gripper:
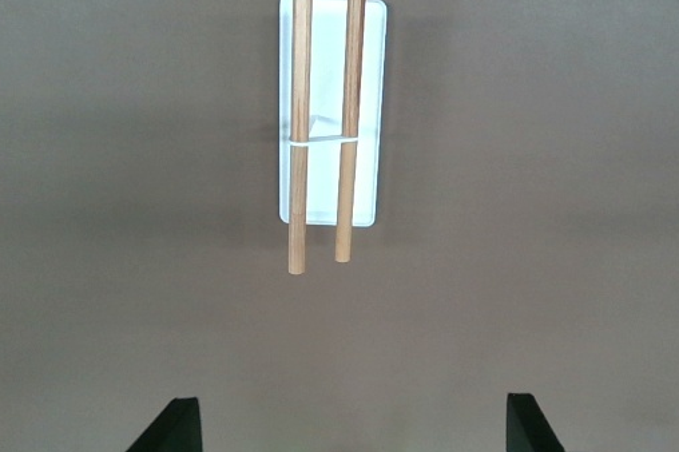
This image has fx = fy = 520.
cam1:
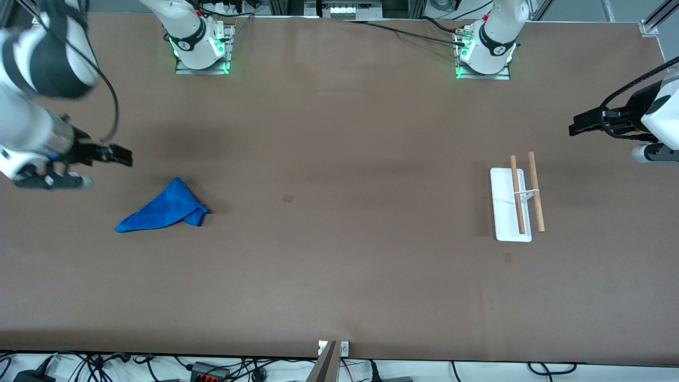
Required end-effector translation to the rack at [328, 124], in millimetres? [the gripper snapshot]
Left by 54 mm, up by 118 mm and forward by 391 mm.
